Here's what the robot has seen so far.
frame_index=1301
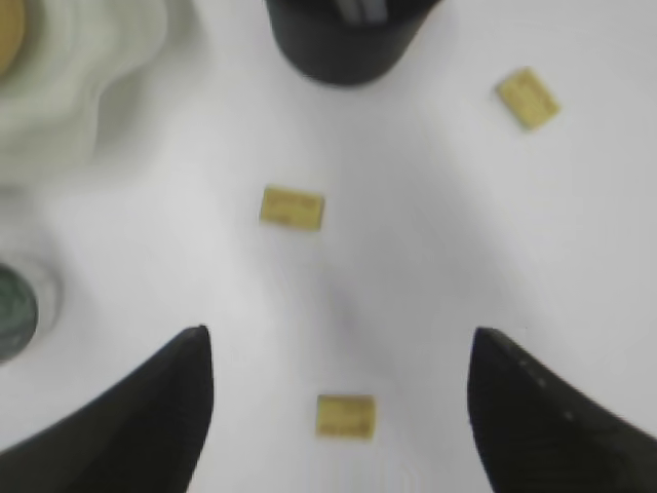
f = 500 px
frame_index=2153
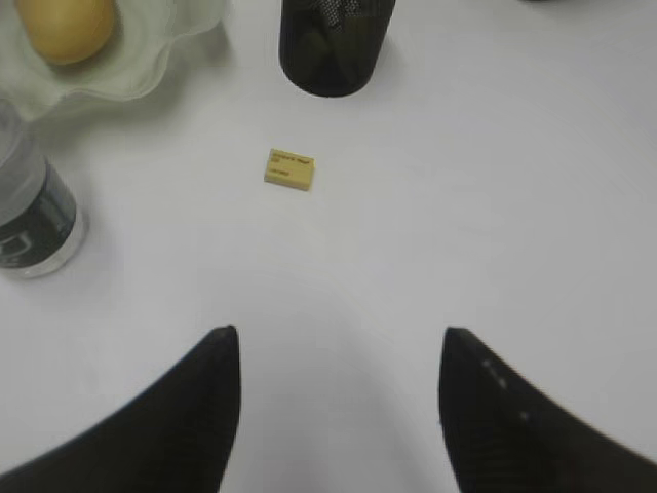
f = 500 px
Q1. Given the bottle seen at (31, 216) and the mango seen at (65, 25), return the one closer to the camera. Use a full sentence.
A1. Checking the bottle seen at (31, 216) against the mango seen at (65, 25), the one with less depth is the bottle.

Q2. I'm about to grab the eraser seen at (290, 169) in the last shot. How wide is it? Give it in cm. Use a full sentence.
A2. A gripper closing on the eraser seen at (290, 169) in the last shot needs an opening of about 3.2 cm.

